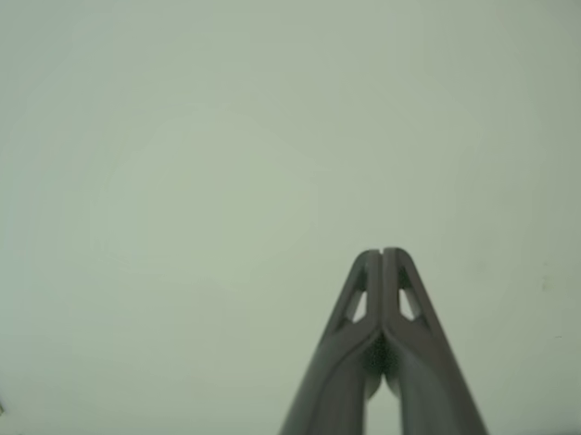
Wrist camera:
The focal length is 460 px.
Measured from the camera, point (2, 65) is 0.607 meters away.
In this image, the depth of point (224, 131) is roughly 0.608 meters.
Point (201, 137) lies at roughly 0.615 meters from the camera.
